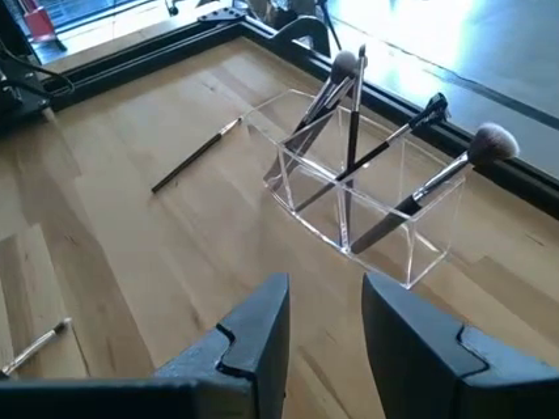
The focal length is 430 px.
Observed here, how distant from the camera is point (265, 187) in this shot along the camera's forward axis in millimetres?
419

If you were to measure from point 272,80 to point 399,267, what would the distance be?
1.107ft

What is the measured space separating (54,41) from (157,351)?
3300 mm

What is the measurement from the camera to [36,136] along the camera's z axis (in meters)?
0.555

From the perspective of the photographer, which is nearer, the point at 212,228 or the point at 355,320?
the point at 355,320

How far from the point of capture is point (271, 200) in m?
0.404

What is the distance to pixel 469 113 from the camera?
6.048 feet

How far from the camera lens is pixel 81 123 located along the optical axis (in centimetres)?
56.0

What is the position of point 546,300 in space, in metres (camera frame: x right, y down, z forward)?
(0.187, 0.064, 0.290)

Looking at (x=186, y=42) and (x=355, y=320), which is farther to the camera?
(x=186, y=42)

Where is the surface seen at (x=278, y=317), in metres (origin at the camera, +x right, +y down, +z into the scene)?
(0.000, 0.020, 0.079)

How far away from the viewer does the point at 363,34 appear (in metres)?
2.532

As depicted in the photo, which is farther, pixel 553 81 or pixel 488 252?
pixel 553 81

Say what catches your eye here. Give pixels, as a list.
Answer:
- small clear holder [356, 187]

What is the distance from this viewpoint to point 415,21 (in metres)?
2.561

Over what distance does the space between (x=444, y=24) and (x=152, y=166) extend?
8.245ft

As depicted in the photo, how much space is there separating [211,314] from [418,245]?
0.562ft

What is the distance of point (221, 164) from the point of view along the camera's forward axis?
1.495ft
